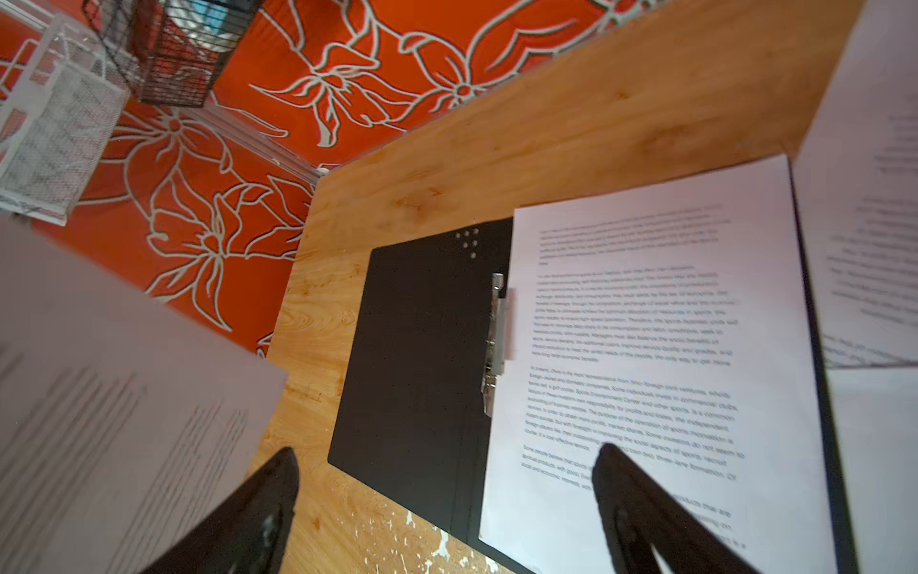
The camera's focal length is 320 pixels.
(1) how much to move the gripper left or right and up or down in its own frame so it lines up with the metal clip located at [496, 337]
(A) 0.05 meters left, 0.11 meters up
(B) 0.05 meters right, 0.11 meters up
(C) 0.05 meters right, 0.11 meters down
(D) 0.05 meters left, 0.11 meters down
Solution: C
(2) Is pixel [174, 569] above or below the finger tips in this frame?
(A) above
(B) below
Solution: B
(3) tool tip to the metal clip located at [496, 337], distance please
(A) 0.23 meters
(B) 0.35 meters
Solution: A
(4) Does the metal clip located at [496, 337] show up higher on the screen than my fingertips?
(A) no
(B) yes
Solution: B
